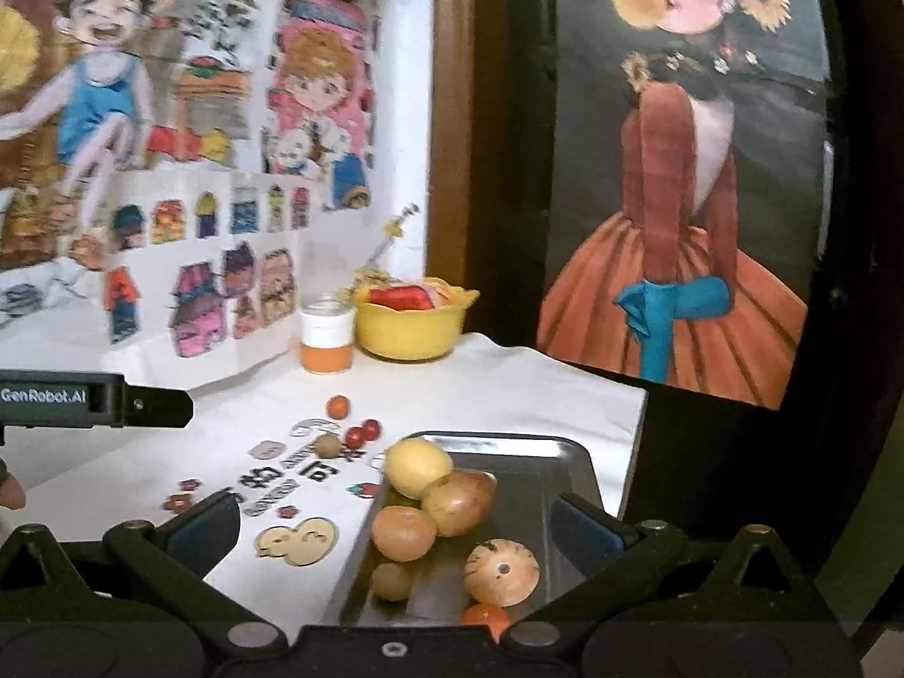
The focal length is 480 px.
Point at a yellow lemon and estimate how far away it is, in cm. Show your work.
Position in the image: (419, 468)
Edge pixels: (390, 485), (437, 445)
Span in the image = √((437 - 390)² + (485 - 445)²) = 62 px
Physical span ≈ 5.7 cm
Distance = focal length × physical span / span in the image = 480 × 5.7 / 62 = 44.1 cm
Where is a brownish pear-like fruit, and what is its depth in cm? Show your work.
Position in the image: (457, 503)
Edge pixels: (446, 476), (477, 524)
Span in the image = √((477 - 446)² + (524 - 476)²) = 57 px
Physical span ≈ 4.8 cm
Distance = focal length × physical span / span in the image = 480 × 4.8 / 57 = 40.4 cm
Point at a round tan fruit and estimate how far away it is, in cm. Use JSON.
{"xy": [500, 572], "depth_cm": 30.2}
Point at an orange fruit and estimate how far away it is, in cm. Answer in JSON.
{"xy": [404, 534], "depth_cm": 35.3}
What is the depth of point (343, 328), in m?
0.686
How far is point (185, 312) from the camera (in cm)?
52.6
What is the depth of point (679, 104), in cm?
71.6
